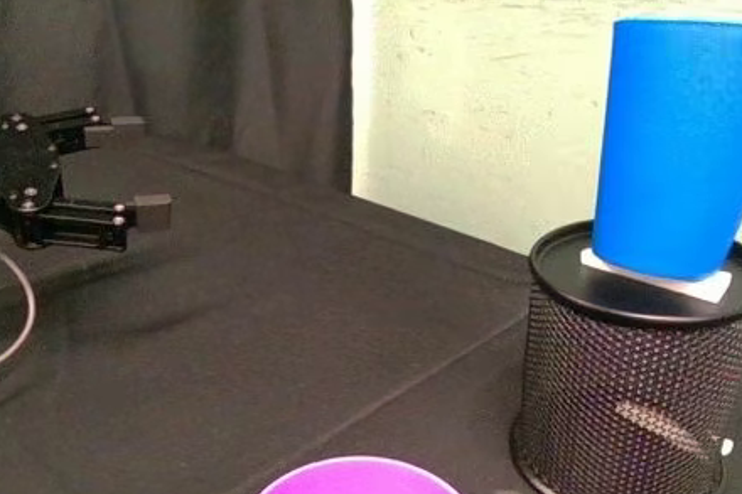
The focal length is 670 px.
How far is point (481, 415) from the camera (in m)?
0.332
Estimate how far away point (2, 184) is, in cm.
32.4
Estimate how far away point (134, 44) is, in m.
0.791
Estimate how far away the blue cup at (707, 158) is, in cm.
21.3
